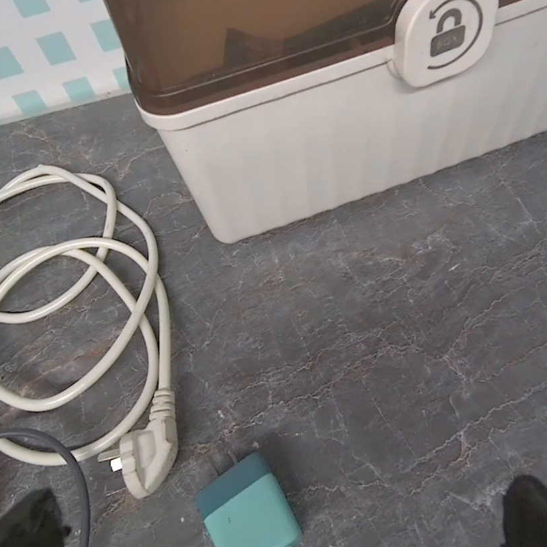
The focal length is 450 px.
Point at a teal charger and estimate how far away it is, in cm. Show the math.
Location: (243, 505)
Opposite edges: (210, 536), (286, 499)
Span in the image = sqrt((286 - 210)^2 + (536 - 499)^2) = 85 px
True span ≈ 4.3 cm
Distance from the camera = focal length * true span / span in the image = 450 * 4.3 / 85 = 22.8 cm
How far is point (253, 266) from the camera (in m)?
0.35
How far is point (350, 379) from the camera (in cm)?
29.0
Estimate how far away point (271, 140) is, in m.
0.28
